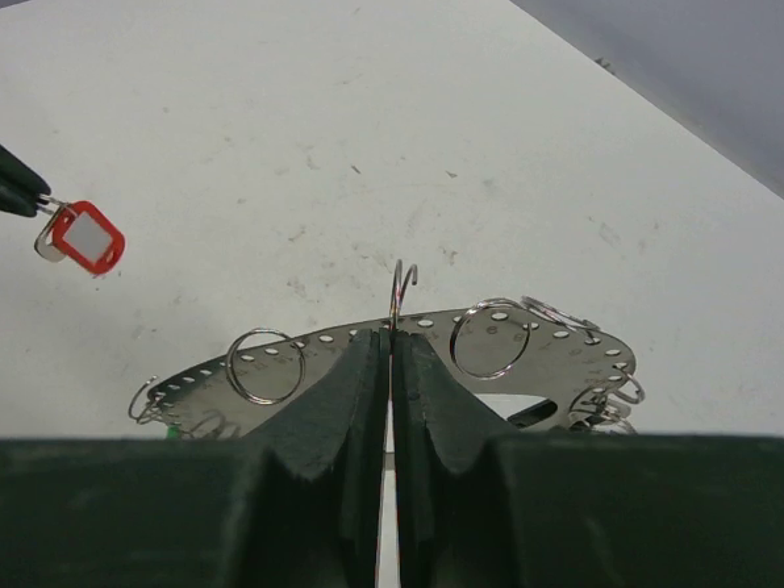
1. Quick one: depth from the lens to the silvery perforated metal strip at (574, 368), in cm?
17.0 cm
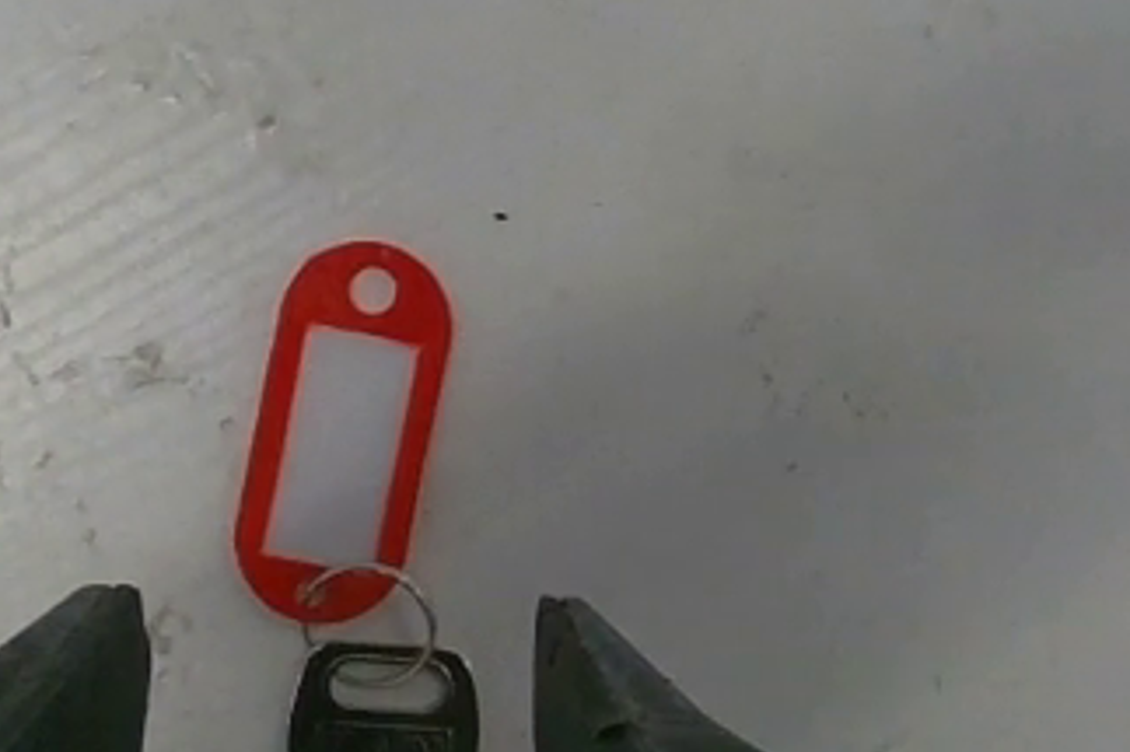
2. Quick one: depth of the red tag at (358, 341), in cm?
19.5 cm
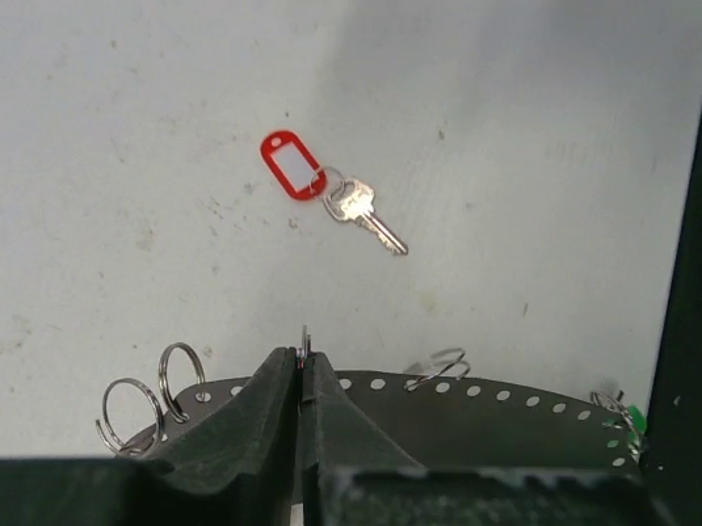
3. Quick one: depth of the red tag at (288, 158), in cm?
30.5 cm
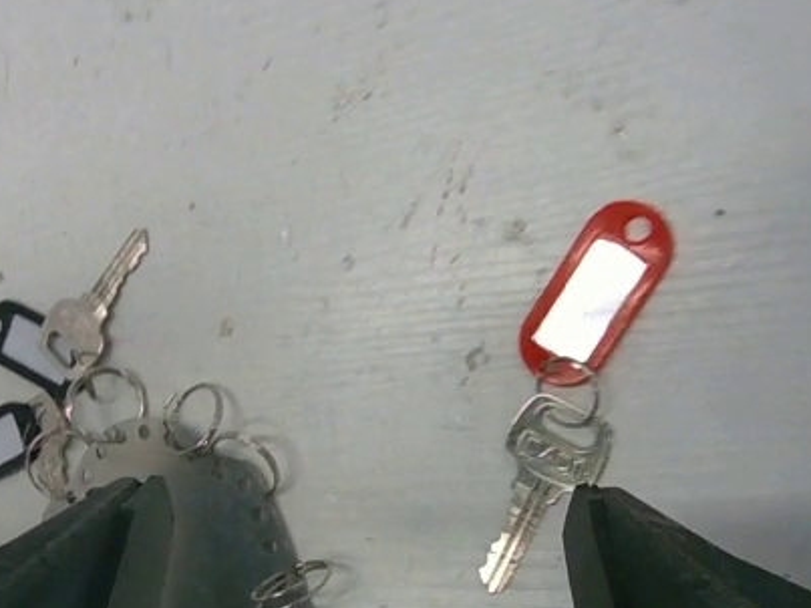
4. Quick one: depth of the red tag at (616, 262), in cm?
21.1 cm
